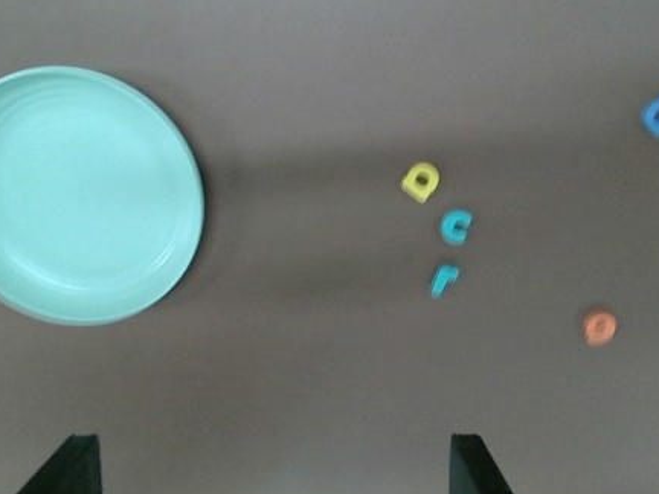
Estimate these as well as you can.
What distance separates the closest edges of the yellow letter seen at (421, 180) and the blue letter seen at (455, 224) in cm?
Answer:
approx. 2.1 centimeters
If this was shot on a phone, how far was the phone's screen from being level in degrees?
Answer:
approx. 20°
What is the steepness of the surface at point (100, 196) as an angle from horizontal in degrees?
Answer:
approx. 1°
